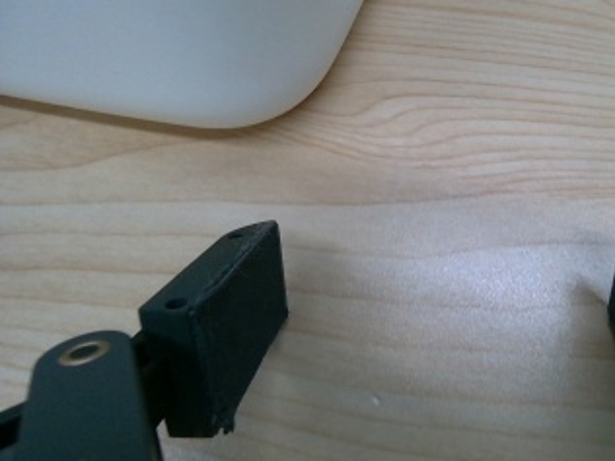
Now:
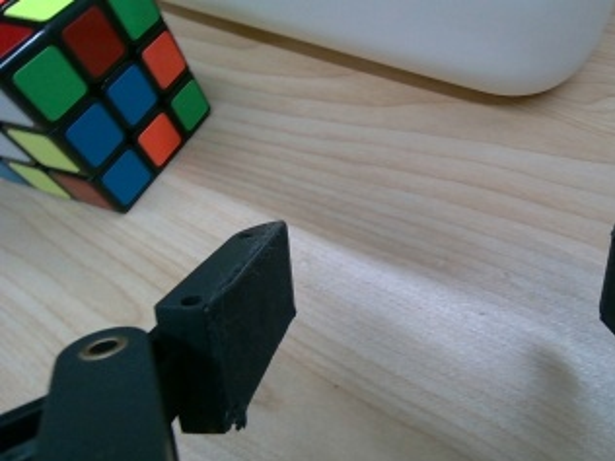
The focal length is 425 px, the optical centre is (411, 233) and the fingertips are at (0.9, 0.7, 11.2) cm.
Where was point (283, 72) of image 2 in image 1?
out of view
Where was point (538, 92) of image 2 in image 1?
[276, 116]
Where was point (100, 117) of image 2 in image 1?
out of view
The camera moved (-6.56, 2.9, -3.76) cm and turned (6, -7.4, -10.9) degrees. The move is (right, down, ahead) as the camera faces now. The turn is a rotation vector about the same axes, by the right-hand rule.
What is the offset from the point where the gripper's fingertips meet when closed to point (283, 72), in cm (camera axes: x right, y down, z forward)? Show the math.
Match in image 1: out of view, so can't triangulate
Depth ≈ 18.5 cm
Right of the camera = (x − centre x) × depth / focal length = (283 − 411) × 18.5 / 425 = -5.6 cm
Down from the camera = (y − centre y) × depth / focal length = (72 − 233) × 18.5 / 425 = -7.0 cm
From the fingertips = (right, down, depth) − fingertips = (-5.6, -7.0, 18.5) − (0.9, 0.7, 11.2) = (-6.5, -7.7, 7.3) cm
Would the fingertips close on that exact spot? no
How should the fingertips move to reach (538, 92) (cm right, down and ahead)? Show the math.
Match in image 1: (276, 116)
Lens distortion: small
Corrected for the turn = (276, 116) rotated by (-6, 7.4, 10.9) degrees = (356, 148)
Parallax in x = 356 − 538 = -182 px
Pixels from centre = 356 − 411 = -55 px
Depth = (focal length × move right − pixels from centre × move ahead) / parallax = (425 × (-6.56) − (-55) × (-3.76)) / (-182) = (-2788 − 206.8) / (-182) = -2994.8 / (-182) = 16.5 cm
Right of the camera = (x − centre x) × depth / focal length = (538 − 411) × 16.5 / 425 = 4.9 cm
Down from the camera = (y − centre y) × depth / focal length = (92 − 233) × 16.5 / 425 = -5.5 cm
From the fingertips = (right, down, depth) − fingertips = (4.9, -5.5, 16.5) − (0.9, 0.7, 11.2) = (4.0, -6.2, 5.3) cm
Would the fingertips close on that exact spot? no
